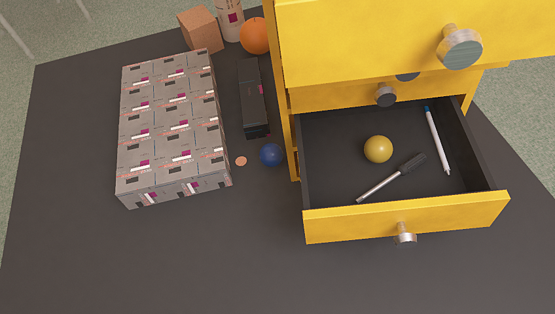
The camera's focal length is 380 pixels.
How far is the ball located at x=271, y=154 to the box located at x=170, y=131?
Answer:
193 millimeters.
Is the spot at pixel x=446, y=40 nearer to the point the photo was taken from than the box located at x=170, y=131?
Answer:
Yes.
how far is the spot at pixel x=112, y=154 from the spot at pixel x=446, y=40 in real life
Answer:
673 millimeters.
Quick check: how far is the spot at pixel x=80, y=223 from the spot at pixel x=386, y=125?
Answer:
545 millimeters.
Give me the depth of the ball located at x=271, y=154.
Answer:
661 millimeters.
